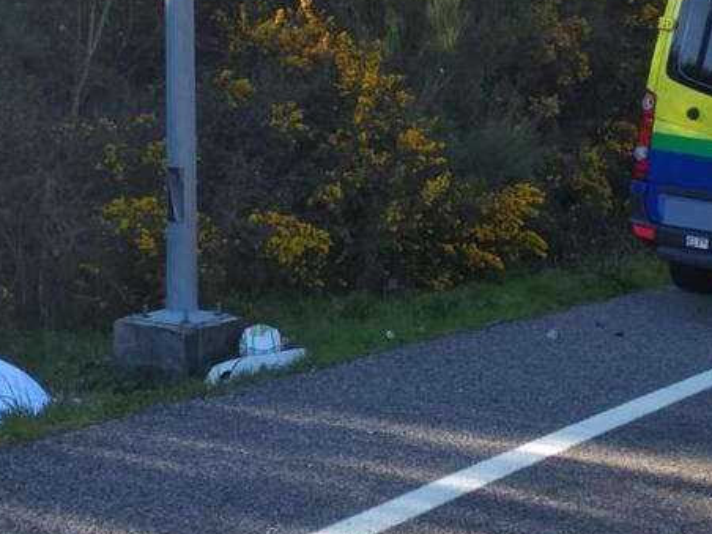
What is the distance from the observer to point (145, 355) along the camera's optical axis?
8433 millimetres

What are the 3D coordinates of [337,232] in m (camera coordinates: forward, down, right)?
(11.65, -0.26, -0.13)

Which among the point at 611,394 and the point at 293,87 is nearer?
the point at 611,394

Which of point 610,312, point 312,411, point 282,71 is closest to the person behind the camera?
point 312,411

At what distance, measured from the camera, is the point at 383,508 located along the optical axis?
19.8 feet

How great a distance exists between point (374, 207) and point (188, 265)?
3.48 meters

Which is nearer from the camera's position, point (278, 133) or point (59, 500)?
point (59, 500)

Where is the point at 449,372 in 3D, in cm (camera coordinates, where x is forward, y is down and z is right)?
(839, 56, 49)

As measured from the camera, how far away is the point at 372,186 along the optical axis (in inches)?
464

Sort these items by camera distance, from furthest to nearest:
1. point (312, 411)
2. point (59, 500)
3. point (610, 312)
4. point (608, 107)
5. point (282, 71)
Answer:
1. point (608, 107)
2. point (282, 71)
3. point (610, 312)
4. point (312, 411)
5. point (59, 500)

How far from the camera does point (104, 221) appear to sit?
1064cm

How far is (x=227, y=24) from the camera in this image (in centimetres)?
1314

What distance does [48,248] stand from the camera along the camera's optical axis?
1051 cm

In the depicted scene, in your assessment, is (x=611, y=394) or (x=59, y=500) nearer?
(x=59, y=500)

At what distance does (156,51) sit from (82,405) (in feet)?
19.9

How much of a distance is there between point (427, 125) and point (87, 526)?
23.2 feet

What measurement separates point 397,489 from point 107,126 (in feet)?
19.1

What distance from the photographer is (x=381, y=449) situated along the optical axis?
269 inches

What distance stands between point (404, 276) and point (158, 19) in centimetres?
312

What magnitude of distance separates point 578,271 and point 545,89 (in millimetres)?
2861

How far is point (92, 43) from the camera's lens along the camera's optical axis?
12333 mm

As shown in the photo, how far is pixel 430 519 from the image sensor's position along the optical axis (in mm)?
5963

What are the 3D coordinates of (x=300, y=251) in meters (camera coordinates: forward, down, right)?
(11.09, -0.11, -0.39)
